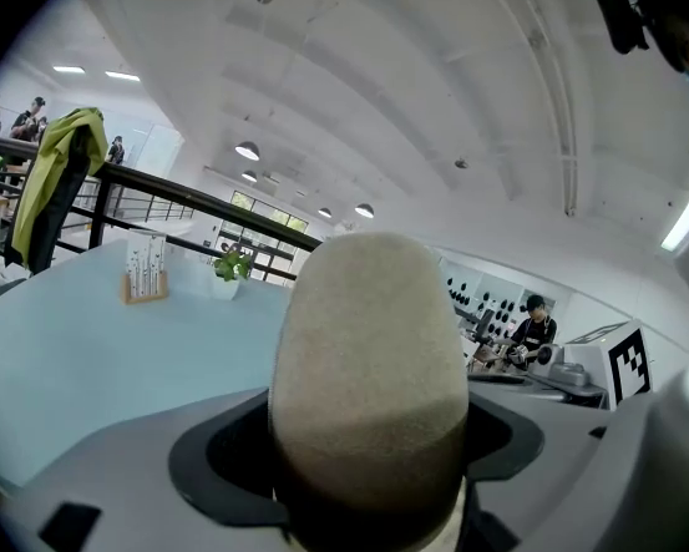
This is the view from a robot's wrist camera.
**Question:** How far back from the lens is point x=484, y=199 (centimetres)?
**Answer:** 321

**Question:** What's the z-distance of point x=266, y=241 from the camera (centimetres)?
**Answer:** 613

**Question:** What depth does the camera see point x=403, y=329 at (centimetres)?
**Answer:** 7

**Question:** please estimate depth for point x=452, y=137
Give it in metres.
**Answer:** 2.49

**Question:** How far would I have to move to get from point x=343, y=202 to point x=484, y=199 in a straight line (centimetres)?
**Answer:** 394

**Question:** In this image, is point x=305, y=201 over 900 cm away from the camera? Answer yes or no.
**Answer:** No.

